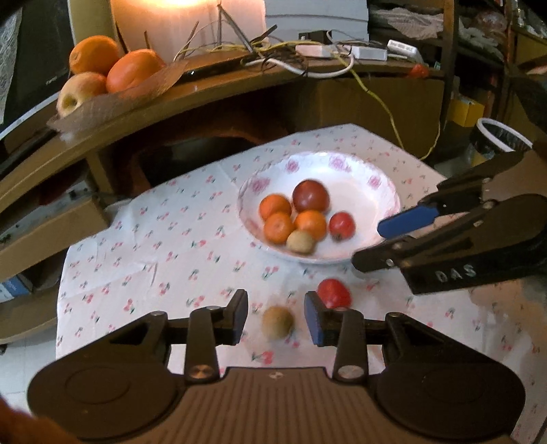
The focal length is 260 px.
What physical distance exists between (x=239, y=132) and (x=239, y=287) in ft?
0.971

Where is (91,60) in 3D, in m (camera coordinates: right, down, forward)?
(-0.265, -0.253, 0.224)

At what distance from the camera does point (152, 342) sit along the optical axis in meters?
0.070

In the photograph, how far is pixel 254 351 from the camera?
196 millimetres

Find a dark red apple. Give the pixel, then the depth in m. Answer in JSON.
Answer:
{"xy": [310, 196], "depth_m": 0.264}

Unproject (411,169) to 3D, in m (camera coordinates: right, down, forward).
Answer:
(0.208, -0.103, 0.343)

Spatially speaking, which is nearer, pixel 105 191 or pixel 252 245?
pixel 252 245

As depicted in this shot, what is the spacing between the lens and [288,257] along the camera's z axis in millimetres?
221

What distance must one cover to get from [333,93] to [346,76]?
4.5 cm

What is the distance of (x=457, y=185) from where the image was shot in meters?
0.157

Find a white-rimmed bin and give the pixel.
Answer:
[499, 134]

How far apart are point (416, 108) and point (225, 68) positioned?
0.460m

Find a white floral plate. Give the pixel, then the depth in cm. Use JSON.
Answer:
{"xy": [376, 191], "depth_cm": 28.8}

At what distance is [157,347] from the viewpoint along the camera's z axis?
70 mm

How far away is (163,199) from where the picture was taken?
13.78 inches

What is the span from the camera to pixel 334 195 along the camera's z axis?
307mm

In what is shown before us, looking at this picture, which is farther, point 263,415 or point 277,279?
point 277,279

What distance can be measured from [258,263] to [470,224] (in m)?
0.199

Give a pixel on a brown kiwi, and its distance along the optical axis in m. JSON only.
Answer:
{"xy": [300, 242], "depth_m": 0.231}

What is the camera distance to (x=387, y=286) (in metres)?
0.224

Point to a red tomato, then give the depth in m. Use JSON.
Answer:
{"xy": [334, 293], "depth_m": 0.202}

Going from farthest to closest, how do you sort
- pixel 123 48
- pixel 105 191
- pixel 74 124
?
pixel 123 48 → pixel 105 191 → pixel 74 124
